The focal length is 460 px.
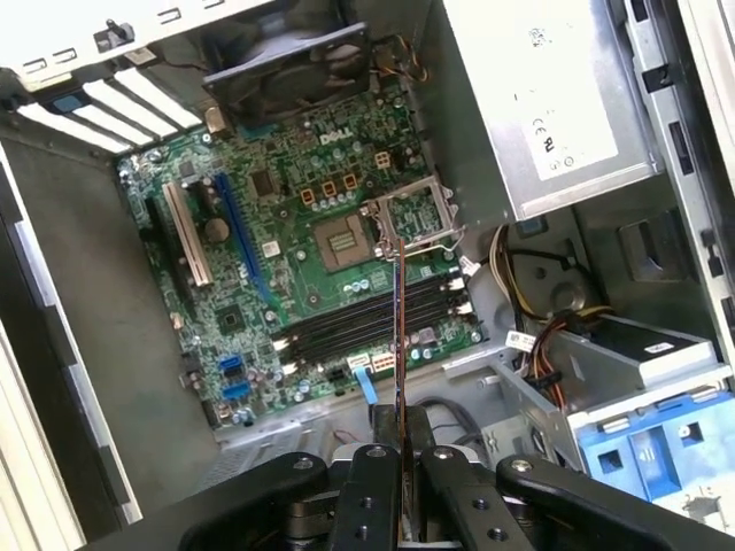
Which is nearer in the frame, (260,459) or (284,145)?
(260,459)

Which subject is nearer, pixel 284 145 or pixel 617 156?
pixel 617 156

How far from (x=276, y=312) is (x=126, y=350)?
0.12 m

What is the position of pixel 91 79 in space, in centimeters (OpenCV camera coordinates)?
(-15.5, -11.3, 25.2)

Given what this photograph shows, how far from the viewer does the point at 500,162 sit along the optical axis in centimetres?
23.3

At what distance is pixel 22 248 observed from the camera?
0.23m

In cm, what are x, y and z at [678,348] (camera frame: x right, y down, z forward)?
(16.6, 3.6, 24.1)

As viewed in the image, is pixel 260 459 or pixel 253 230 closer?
pixel 260 459

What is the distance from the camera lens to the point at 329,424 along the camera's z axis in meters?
0.40

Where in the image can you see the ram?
(399, 333)

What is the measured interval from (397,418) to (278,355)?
0.24 meters

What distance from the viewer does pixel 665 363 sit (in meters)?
0.24

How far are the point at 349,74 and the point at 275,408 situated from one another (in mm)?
268

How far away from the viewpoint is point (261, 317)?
0.38 m

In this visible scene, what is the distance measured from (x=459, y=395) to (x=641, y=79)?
271 millimetres

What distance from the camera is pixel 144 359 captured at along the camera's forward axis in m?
0.33

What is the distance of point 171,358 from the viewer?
14.38 inches

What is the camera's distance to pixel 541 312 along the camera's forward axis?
387mm
